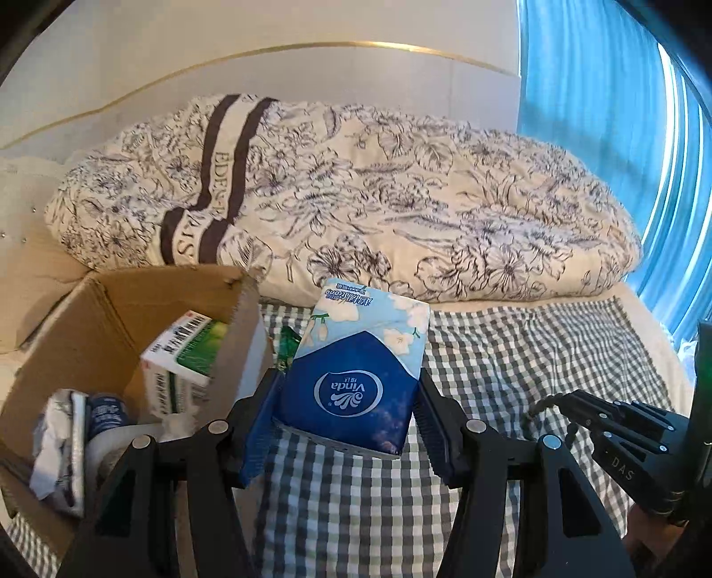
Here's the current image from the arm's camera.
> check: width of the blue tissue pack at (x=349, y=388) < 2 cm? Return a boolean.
False
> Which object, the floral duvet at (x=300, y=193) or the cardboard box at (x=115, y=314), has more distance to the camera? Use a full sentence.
Of the floral duvet at (x=300, y=193) and the cardboard box at (x=115, y=314), the camera is farther from the floral duvet.
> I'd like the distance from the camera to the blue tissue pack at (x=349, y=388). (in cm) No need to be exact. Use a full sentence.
The blue tissue pack at (x=349, y=388) is at a depth of 9 cm.
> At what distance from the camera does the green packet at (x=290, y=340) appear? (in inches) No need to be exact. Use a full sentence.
From where the picture was taken, the green packet at (x=290, y=340) is about 12 in away.
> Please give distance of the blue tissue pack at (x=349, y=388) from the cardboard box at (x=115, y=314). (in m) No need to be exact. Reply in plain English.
Straight-line distance, the blue tissue pack at (x=349, y=388) to the cardboard box at (x=115, y=314): 0.32 m.
